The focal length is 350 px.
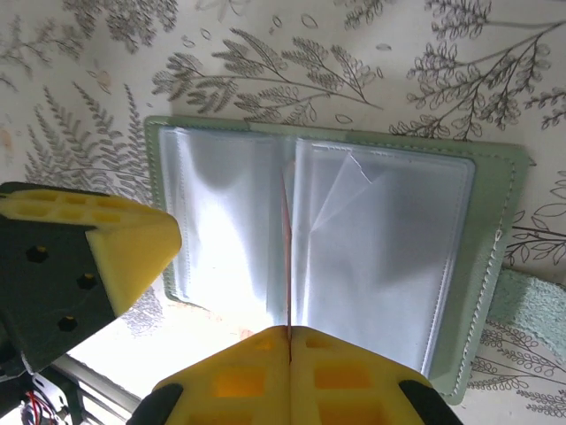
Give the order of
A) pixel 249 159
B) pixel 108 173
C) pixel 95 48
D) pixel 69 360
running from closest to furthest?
pixel 249 159 < pixel 95 48 < pixel 108 173 < pixel 69 360

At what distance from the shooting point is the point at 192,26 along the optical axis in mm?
147

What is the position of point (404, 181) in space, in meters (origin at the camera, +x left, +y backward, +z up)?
(-0.041, -0.120, 0.011)

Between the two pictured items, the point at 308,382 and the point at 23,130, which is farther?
the point at 23,130

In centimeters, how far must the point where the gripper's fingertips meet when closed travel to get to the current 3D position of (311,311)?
6.3

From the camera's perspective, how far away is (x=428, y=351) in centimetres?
13.6

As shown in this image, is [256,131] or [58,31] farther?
[58,31]

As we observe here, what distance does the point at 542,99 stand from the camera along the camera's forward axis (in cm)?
10.1

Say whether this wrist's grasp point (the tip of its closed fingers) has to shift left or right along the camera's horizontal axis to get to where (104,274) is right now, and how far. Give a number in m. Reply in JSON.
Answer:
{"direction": "left", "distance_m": 0.064}

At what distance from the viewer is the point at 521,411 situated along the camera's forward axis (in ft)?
0.436

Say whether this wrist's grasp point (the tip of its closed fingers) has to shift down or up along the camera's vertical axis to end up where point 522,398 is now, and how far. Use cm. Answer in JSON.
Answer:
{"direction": "down", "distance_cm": 3.6}

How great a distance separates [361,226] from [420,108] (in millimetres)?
46

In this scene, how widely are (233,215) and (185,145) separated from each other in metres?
0.041

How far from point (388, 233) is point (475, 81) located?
0.186ft

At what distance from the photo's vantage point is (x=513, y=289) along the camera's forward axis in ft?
0.395

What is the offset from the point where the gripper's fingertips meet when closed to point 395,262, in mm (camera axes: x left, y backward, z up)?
(-40, -37, 17)

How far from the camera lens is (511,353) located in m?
0.128

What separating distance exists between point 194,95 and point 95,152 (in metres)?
0.087

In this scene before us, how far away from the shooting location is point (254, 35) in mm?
136

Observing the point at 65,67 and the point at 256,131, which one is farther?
the point at 65,67

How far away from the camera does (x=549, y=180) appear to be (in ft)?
0.347

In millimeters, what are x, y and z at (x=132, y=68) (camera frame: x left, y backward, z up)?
(76, -171, 72)

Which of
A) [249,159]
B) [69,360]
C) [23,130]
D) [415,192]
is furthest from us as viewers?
[69,360]

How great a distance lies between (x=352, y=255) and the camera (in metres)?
0.137

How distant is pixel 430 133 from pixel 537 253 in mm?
54

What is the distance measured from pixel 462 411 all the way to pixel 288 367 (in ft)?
0.391

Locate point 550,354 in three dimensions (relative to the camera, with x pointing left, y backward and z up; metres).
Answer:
(-0.094, -0.122, -0.051)
